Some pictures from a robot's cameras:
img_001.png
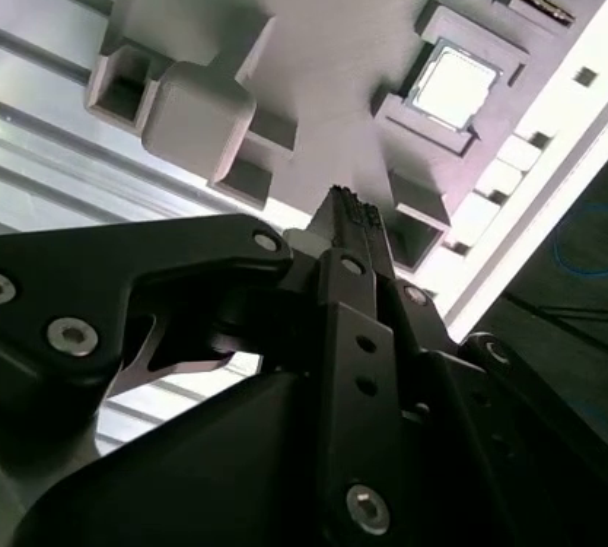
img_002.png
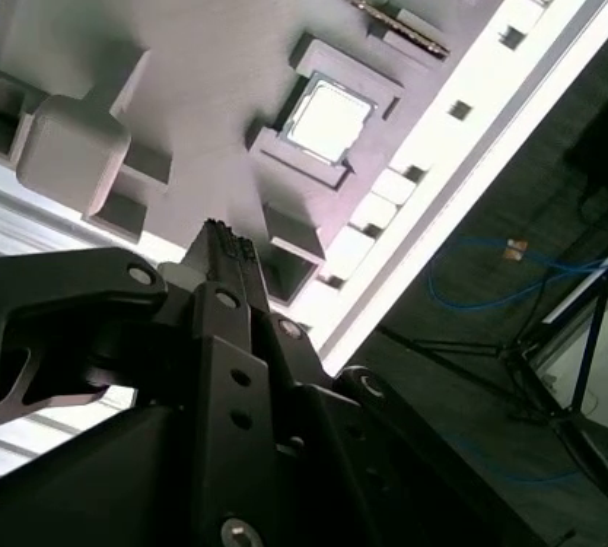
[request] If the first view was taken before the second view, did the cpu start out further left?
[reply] no
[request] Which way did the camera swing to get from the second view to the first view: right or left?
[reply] left
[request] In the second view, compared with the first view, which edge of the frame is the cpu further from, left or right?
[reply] right
